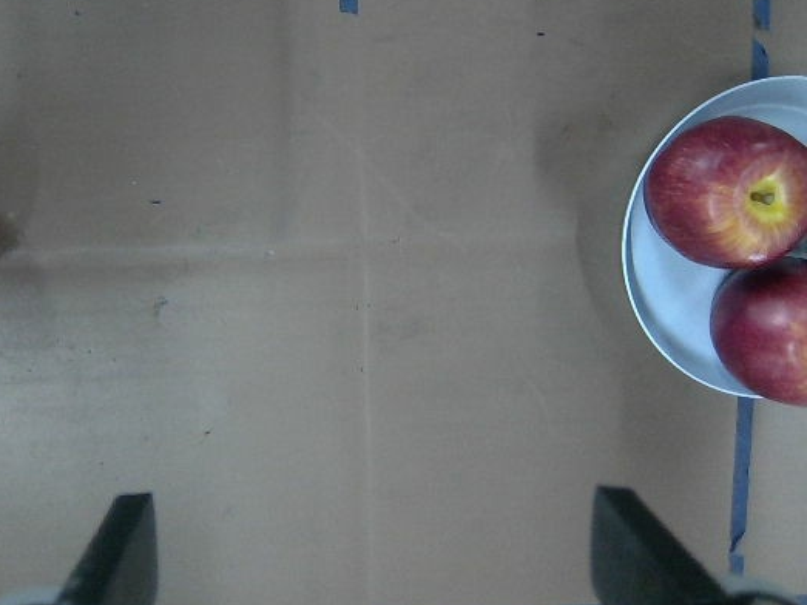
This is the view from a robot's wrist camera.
**For a narrow frame that holds only half the photo, left or right, which half should go in so the apple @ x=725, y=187 is included?
[1] left [2] right**
2

**If you push the apple sideways from its right side, as seen from the camera, does it move toward the gripper or away from the gripper?
[1] away from the gripper [2] toward the gripper**
2

**If a crop mistakenly cut the part of the plate @ x=671, y=290 out of the photo, which half was kept, left or right?
[1] left [2] right**
1

